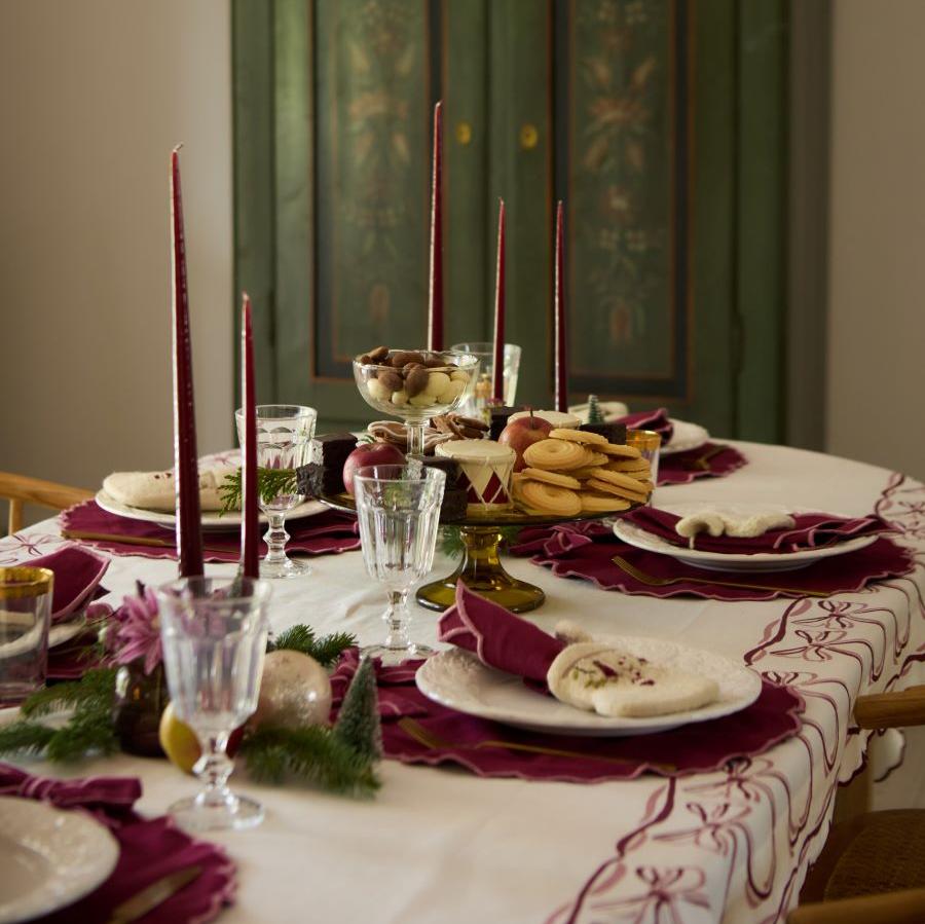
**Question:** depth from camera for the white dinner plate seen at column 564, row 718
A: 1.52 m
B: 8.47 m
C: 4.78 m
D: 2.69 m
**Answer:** A: 1.52 m

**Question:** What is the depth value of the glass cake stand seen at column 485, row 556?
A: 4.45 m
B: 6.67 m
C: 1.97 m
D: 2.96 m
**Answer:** C: 1.97 m

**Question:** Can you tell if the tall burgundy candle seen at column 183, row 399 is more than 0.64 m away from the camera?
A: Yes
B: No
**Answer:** A: Yes

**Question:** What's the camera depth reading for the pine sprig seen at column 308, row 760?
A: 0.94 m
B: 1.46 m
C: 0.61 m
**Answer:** B: 1.46 m

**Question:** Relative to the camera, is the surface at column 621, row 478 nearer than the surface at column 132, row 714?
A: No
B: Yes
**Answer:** A: No

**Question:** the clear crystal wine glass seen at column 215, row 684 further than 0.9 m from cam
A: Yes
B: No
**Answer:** A: Yes

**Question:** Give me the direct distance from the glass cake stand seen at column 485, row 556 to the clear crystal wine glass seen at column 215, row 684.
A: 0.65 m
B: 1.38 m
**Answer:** A: 0.65 m

